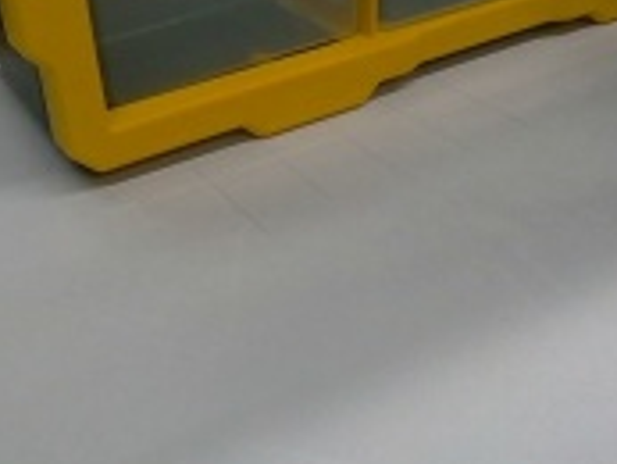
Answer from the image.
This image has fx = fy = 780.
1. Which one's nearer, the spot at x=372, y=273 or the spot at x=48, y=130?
The spot at x=372, y=273
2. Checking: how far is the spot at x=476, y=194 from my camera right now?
About 0.276 m
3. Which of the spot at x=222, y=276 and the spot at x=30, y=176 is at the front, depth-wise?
The spot at x=222, y=276
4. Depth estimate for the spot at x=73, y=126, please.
About 0.260 m
